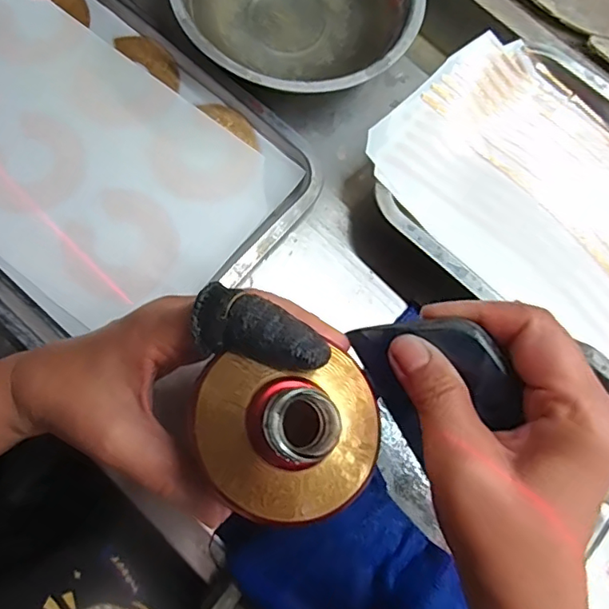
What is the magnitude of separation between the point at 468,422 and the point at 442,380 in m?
0.02

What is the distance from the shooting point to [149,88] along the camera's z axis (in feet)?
1.35

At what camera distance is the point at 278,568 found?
0.34 m

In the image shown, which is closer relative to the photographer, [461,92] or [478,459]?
[478,459]

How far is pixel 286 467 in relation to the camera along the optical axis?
0.684 ft

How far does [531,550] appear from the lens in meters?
0.20

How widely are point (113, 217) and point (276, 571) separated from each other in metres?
0.27

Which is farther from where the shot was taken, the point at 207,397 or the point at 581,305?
the point at 581,305

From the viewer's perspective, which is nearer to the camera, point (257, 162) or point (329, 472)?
point (329, 472)

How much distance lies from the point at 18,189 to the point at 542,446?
0.37 m

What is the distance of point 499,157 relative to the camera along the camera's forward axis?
1.339 feet

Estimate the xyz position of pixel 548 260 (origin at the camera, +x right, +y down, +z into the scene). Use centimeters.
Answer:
(16.7, -3.3, 40.0)

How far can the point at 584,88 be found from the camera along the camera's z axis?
1.438 feet

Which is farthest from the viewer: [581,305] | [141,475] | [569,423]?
[581,305]

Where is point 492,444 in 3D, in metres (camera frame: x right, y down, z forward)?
(0.068, 0.051, 0.214)

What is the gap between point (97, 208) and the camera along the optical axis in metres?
0.39

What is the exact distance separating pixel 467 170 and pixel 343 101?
13.3 cm

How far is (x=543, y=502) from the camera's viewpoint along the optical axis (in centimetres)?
20.3

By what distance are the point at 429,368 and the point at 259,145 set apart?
0.26m

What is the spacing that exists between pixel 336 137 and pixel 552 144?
162 millimetres

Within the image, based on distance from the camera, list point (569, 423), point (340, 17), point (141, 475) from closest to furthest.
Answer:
point (569, 423), point (141, 475), point (340, 17)

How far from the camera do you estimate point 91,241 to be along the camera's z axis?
0.38m

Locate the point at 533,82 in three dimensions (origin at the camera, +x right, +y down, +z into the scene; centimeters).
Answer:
(17.1, -17.1, 42.6)
